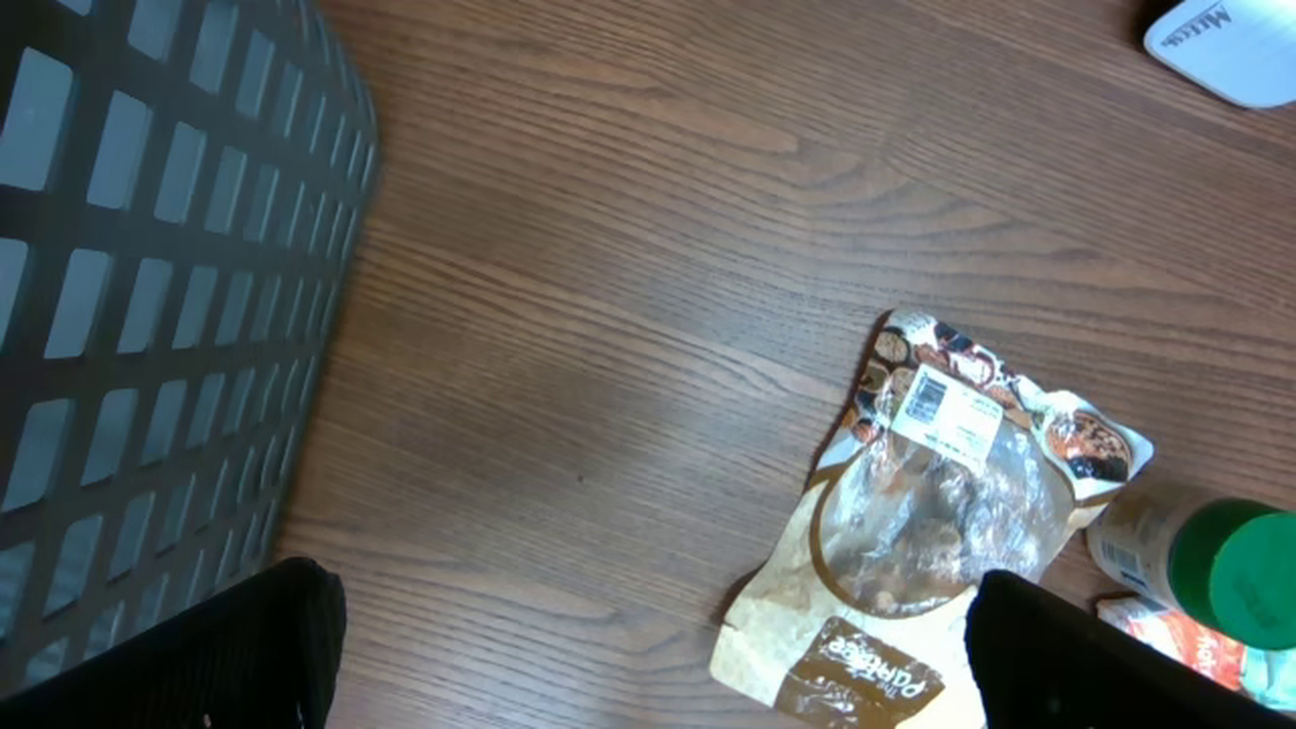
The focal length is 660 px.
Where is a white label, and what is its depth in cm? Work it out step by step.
Pixel: (946, 418)
Edge pixels: (905, 395), (994, 439)
Size in pixels = sqrt((994 - 905)^2 + (439 - 395)^2) = 99 px
True size ≈ 5.0 cm
Distance = focal length * true size / size in pixels = 660 * 5.0 / 99 = 33.3 cm
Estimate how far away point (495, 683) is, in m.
0.375
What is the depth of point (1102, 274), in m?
0.377
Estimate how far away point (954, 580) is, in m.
0.339
